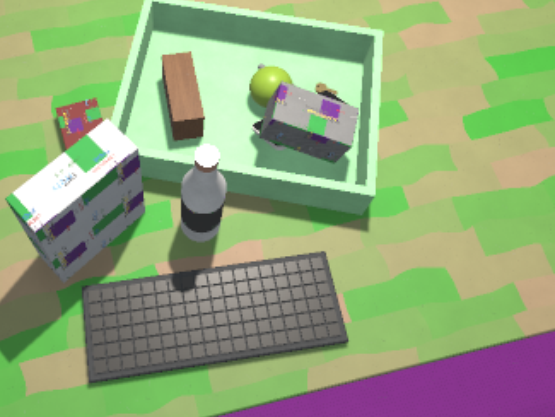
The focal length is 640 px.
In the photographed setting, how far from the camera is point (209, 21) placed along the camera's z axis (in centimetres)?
106.7

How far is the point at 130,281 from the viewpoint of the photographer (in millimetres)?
917

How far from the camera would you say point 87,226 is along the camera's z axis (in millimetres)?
829

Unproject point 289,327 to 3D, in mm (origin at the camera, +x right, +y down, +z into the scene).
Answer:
(13, 161, 926)

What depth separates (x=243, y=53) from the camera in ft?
3.614

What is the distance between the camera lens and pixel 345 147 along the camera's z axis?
94.3cm

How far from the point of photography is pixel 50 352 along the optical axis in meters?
0.878

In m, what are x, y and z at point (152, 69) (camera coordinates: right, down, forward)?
(-0.213, -0.237, 1.065)

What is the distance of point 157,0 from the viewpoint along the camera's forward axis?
1.033 metres

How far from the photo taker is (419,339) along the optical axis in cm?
96.5

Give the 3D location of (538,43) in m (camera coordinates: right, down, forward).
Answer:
(0.461, -0.297, 1.198)

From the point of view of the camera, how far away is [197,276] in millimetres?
931
